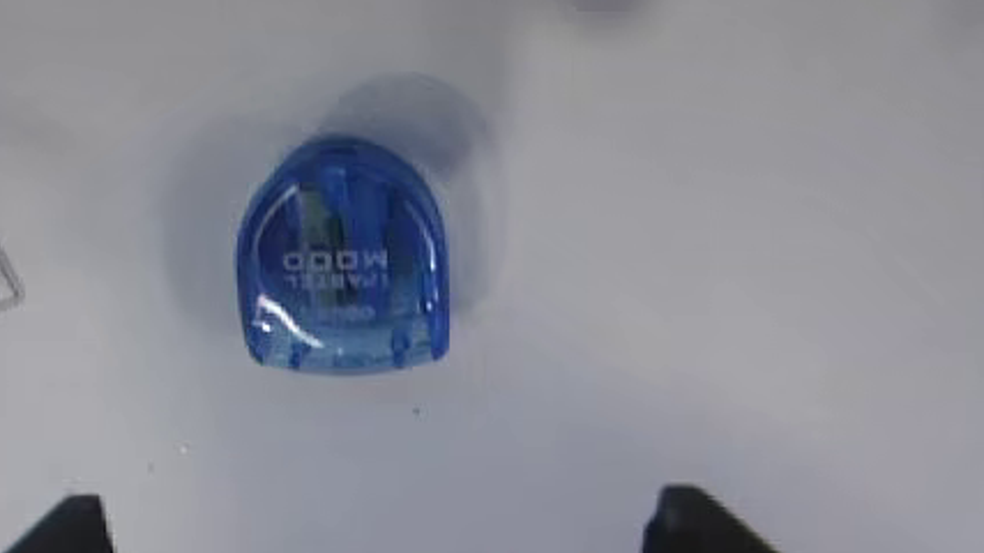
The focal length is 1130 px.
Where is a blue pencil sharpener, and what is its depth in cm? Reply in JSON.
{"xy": [342, 247], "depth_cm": 18.9}
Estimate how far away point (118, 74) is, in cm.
20.3
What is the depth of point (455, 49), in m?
0.20
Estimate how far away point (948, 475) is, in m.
0.21
